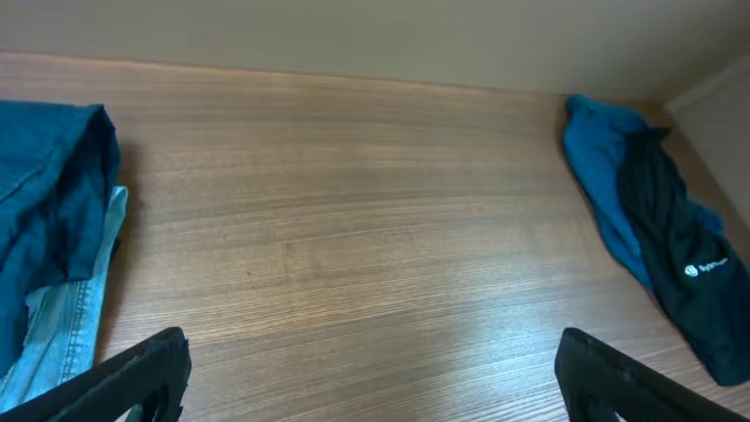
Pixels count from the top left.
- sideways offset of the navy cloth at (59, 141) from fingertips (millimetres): left by 281
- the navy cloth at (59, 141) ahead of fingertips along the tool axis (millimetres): 255
